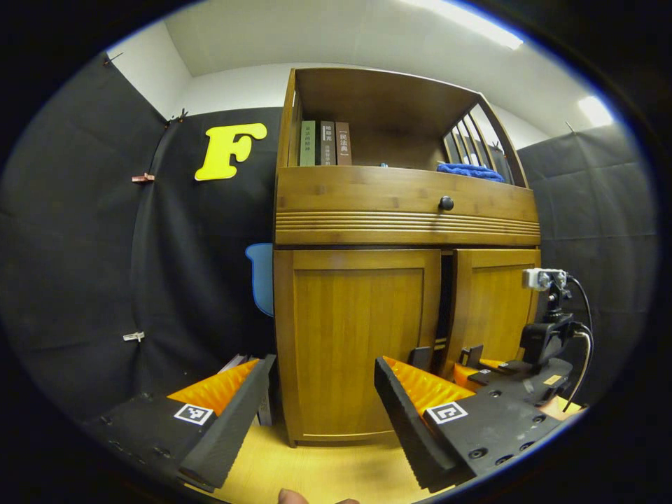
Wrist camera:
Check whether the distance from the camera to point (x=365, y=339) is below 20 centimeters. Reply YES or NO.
NO
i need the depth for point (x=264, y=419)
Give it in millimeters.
Roughly 469 millimeters.
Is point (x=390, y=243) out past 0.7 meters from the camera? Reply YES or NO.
NO
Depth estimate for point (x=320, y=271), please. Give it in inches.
Depth: 13.9 inches.
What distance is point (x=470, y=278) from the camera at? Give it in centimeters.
That's 35.0 centimeters.
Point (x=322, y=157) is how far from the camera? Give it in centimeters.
58.3 centimeters from the camera.
